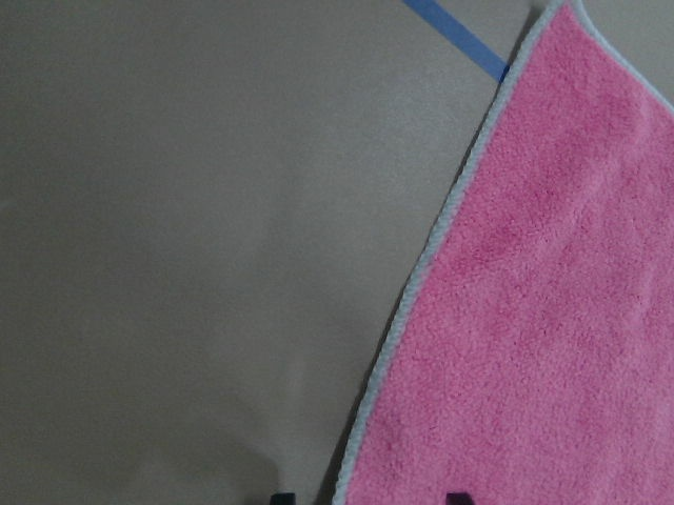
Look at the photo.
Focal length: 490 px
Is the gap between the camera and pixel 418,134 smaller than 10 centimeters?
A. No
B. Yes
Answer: A
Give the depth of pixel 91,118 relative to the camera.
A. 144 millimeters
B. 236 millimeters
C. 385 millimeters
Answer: A
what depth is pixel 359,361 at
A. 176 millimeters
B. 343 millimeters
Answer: A
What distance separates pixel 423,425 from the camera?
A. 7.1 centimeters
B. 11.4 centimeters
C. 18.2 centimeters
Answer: C
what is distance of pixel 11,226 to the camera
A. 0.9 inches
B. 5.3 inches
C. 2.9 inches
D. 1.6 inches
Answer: B
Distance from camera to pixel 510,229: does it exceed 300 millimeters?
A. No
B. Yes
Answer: A
